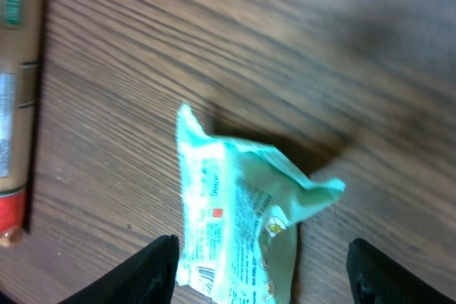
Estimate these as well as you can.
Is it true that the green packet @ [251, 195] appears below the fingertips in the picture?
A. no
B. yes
A. no
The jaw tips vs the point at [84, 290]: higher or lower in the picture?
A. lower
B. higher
B. higher
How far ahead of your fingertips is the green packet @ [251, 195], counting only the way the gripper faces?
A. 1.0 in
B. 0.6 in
A. 1.0 in
